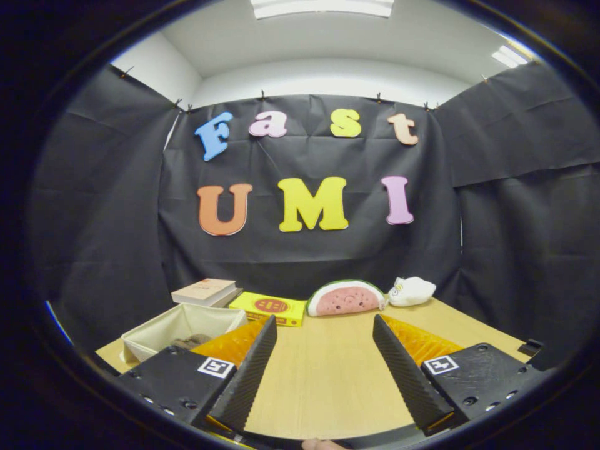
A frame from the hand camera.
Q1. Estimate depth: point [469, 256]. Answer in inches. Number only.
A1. 33.2

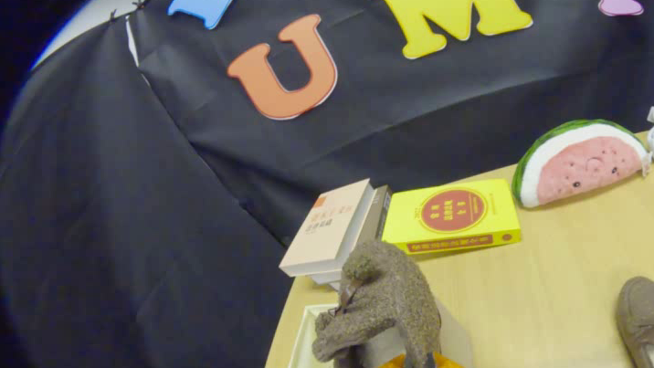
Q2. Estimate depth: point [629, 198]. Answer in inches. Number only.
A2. 13.3

